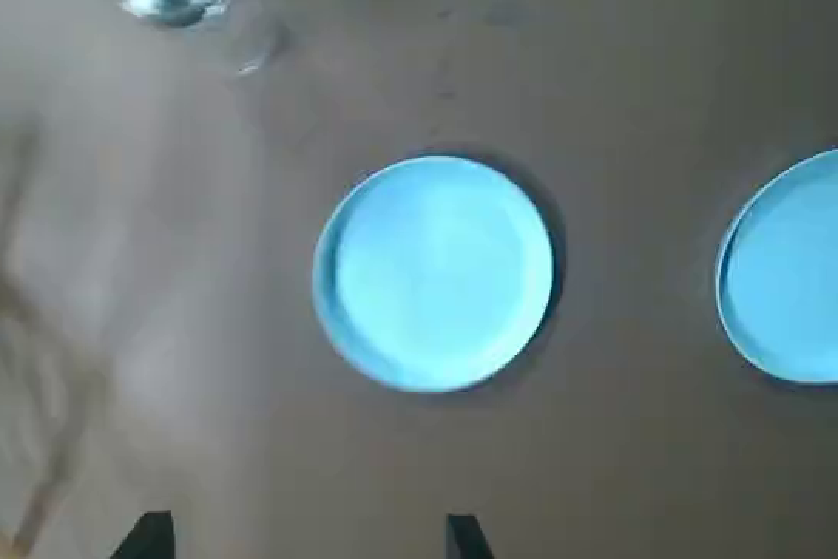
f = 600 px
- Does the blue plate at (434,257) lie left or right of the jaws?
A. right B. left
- A
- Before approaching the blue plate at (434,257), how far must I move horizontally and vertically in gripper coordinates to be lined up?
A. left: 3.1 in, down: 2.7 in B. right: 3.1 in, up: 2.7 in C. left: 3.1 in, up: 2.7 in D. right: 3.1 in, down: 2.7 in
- B
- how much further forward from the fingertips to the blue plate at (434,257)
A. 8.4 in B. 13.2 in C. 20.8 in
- B
